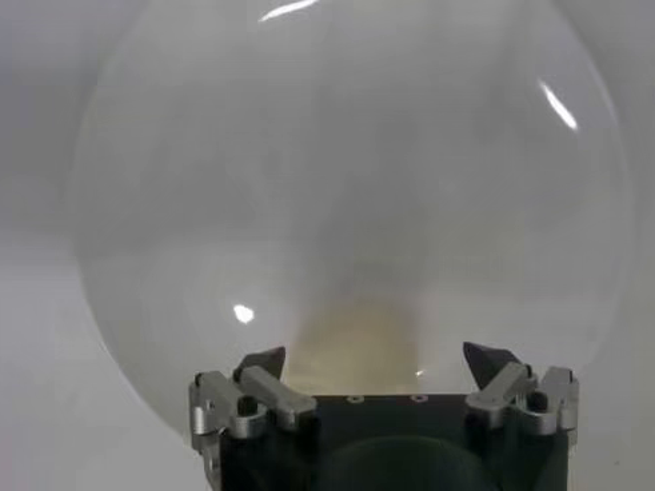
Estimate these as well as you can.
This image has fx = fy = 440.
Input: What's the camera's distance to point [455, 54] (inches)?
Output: About 10 inches.
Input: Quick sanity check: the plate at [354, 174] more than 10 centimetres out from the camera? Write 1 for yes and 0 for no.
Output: 1
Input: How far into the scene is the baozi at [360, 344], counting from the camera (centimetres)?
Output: About 27 centimetres.
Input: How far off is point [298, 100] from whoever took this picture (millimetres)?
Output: About 248 millimetres.
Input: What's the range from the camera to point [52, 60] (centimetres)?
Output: About 25 centimetres.
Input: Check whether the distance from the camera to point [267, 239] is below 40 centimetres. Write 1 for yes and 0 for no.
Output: 1
